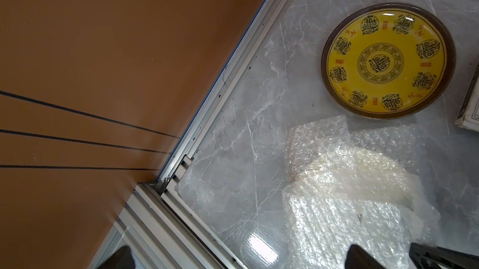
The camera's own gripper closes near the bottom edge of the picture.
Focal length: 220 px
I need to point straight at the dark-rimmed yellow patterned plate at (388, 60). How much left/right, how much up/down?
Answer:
19.7 centimetres to the right, then 3.9 centimetres up.
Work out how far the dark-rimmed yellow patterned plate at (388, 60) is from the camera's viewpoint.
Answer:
29.2 centimetres.
